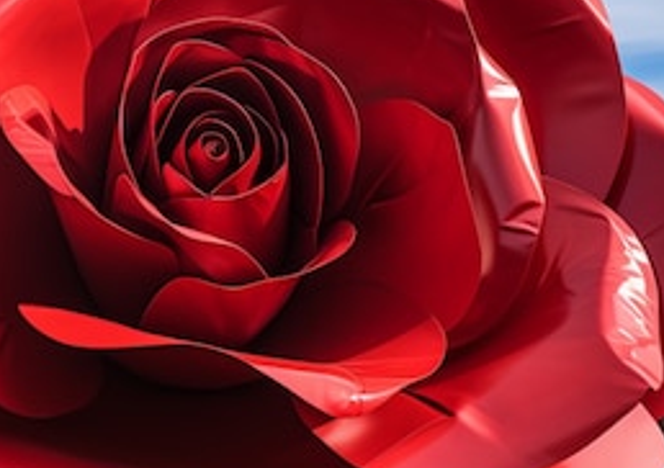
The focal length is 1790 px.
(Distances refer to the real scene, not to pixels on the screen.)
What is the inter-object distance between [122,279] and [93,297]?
0.25m

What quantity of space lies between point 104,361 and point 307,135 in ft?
2.69

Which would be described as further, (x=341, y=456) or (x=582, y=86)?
(x=582, y=86)

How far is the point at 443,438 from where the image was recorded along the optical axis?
4.72 m

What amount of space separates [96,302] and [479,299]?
3.48 ft

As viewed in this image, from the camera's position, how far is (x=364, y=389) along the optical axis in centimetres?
438

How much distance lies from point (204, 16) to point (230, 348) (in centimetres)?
100

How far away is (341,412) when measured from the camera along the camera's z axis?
429 centimetres

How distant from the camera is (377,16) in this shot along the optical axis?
509 cm

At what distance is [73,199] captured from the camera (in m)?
4.50

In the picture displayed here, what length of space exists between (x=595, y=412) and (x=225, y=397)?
3.25 feet

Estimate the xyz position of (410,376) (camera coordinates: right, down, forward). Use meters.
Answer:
(0.20, 0.36, 4.54)

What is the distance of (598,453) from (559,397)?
2.24 ft

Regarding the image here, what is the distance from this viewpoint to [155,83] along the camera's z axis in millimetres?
4783

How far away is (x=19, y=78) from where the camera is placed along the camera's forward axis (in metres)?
4.94

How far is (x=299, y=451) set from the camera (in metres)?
4.76

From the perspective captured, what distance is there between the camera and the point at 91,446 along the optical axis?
15.5 feet

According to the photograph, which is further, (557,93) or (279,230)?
(557,93)

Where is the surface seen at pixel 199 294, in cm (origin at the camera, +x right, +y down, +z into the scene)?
(-33, 15, 442)

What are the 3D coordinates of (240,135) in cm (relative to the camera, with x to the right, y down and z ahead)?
(-24, -26, 474)
